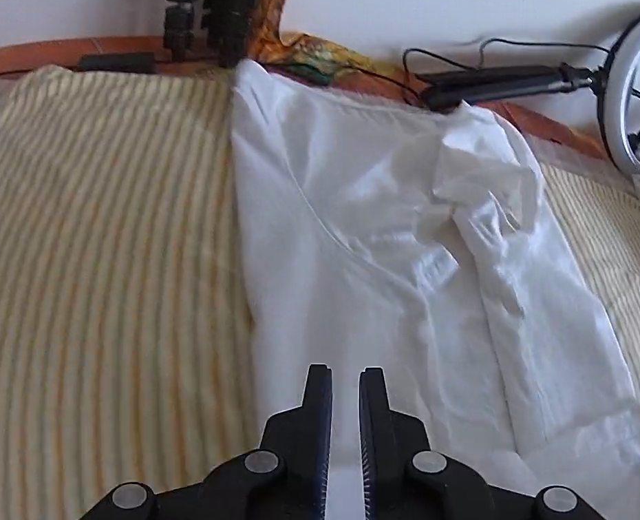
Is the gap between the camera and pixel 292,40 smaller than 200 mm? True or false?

false

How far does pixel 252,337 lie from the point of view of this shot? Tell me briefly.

The camera is 186 mm from pixel 252,337.

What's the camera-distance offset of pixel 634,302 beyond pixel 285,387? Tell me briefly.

It's 106 mm farther away.

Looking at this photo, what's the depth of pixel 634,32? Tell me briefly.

Roughly 328 mm.

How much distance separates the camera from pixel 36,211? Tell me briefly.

That's 204 mm.

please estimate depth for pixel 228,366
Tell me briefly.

181 mm.

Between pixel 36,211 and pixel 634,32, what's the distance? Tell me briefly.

approx 581 mm

